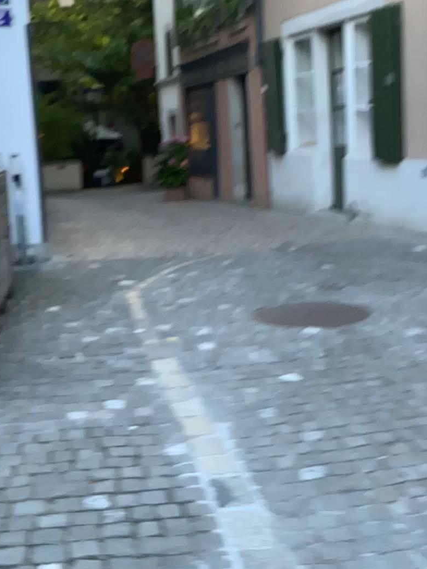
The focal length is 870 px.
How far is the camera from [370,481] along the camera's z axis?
2.95 m

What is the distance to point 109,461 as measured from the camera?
3186 mm

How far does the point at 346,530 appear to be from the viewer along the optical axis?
264 centimetres

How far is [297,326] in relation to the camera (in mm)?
4878

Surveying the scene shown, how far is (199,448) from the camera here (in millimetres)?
3289

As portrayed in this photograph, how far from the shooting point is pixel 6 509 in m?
2.80

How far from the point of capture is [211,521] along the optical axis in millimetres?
2721
